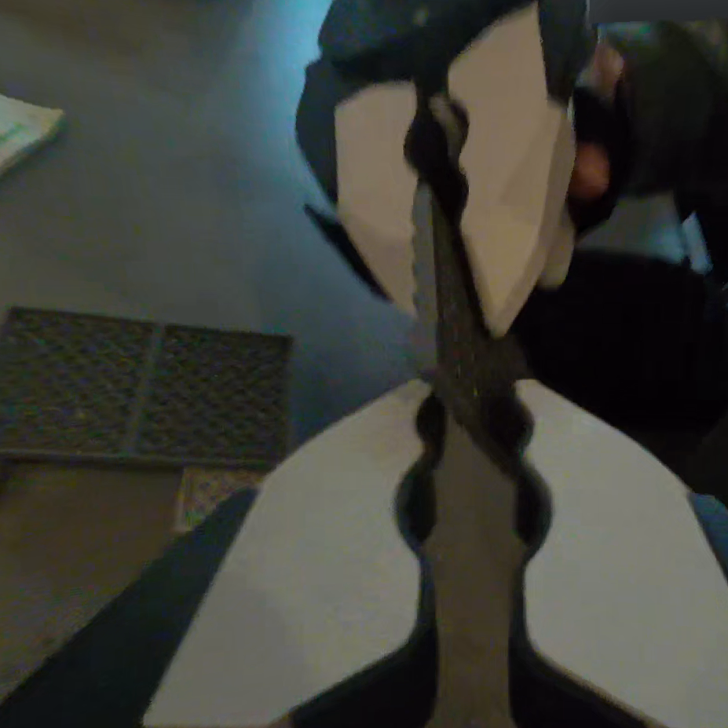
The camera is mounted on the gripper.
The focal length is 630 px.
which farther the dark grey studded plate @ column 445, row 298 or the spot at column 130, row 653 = the dark grey studded plate @ column 445, row 298
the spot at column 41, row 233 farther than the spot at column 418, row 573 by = 21.4 cm
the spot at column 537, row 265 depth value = 14.4 cm
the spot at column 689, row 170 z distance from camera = 32.7 cm
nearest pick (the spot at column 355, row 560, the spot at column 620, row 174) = the spot at column 355, row 560
